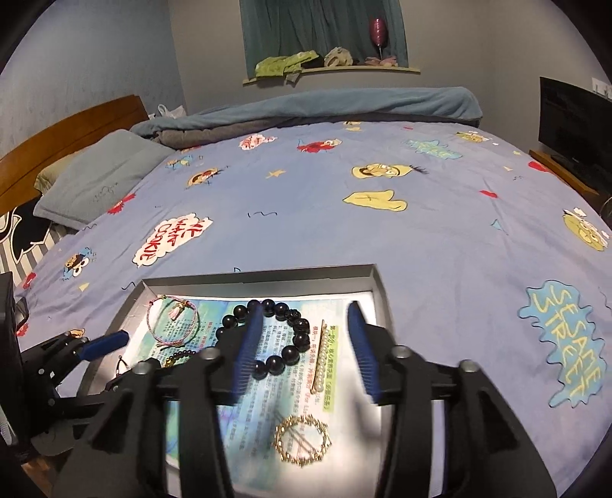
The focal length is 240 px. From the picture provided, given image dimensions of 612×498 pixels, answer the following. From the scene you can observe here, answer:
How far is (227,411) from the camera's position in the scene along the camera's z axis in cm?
15.0

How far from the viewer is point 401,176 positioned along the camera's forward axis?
0.411 metres

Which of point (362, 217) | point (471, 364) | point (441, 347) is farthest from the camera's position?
point (362, 217)

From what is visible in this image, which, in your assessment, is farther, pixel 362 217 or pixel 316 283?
pixel 362 217

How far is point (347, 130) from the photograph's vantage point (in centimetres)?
76.1

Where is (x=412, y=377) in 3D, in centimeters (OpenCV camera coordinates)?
(3.5, 4.0, 6.2)

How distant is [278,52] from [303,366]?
2742 millimetres

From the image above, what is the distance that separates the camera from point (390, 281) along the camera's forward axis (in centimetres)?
22.6

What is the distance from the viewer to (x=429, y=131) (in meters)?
0.672

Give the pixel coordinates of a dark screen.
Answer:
(574,126)

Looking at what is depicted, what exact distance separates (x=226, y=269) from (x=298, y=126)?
0.886 meters

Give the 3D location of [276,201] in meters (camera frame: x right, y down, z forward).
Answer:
(-0.046, -0.089, 0.410)

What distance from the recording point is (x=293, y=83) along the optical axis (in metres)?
1.714

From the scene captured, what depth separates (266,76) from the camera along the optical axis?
1.633 meters

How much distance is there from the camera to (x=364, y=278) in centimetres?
20.7

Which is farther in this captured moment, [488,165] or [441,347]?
[488,165]

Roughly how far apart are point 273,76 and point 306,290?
7.080ft

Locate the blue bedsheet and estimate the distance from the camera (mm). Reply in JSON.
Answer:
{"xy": [325, 215], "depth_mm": 343}

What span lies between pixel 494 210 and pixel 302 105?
0.918m
